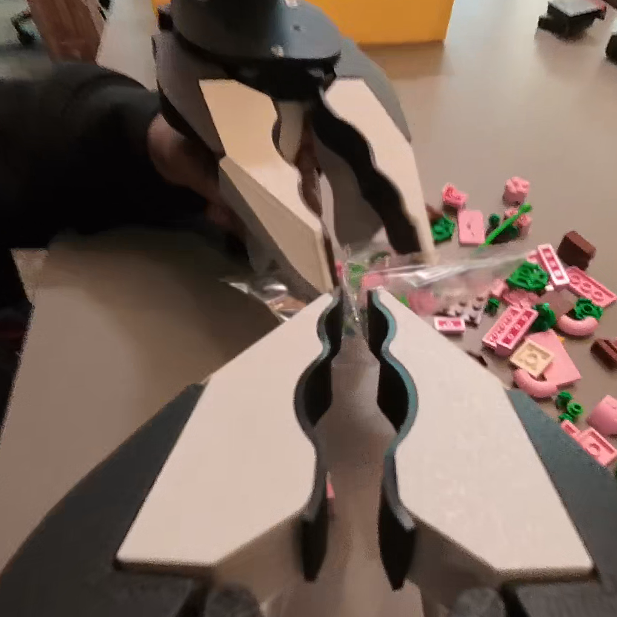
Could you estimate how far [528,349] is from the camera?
0.24 metres

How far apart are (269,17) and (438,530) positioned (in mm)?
223

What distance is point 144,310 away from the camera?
0.28 metres

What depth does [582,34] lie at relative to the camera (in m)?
0.52

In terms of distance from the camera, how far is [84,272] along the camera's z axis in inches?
12.14

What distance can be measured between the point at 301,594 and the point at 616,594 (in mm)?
151

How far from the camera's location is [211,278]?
0.981 ft

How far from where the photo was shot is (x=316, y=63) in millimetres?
214

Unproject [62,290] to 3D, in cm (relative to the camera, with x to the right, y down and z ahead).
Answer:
(-14.0, -0.8, 30.0)

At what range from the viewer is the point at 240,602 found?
0.06 meters

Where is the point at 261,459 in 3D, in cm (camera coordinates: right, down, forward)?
(-0.7, 2.5, 7.9)

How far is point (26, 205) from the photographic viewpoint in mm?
326
